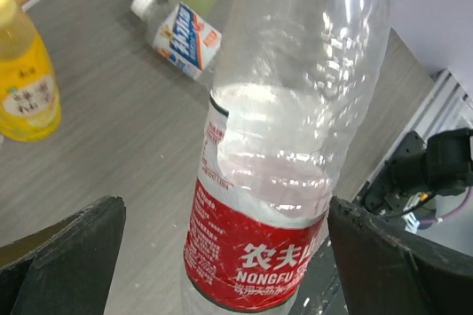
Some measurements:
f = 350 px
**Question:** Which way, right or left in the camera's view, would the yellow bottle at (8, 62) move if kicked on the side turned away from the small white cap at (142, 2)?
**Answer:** Right.

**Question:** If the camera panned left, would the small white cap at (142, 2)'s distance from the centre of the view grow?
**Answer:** No.

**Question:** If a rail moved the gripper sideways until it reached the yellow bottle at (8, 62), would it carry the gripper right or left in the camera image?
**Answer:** Left.

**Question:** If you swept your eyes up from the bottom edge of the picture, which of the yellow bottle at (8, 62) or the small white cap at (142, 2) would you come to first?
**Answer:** The yellow bottle.

